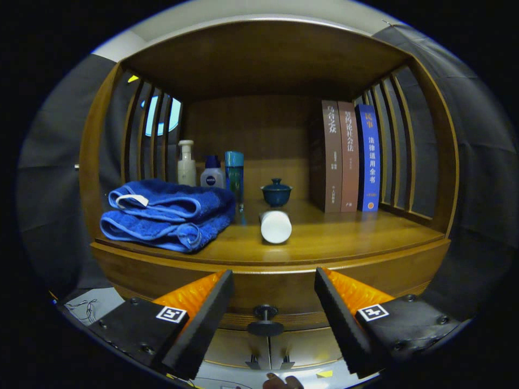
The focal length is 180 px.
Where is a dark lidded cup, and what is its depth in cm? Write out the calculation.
Pixel: (276, 192)
Edge pixels: (266, 203), (285, 184)
Size in pixels = sqrt((285 - 266)**2 + (203 - 184)**2) = 27 px
True size ~ 6.6 cm
Depth = focal length * true size / size in pixels = 180 * 6.6 / 27 = 44.0 cm
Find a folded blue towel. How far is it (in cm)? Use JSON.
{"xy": [167, 213], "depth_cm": 18.7}
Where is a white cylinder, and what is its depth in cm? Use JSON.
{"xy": [275, 226], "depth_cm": 20.4}
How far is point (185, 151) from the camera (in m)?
0.346
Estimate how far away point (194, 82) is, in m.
0.328
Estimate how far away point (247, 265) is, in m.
0.160
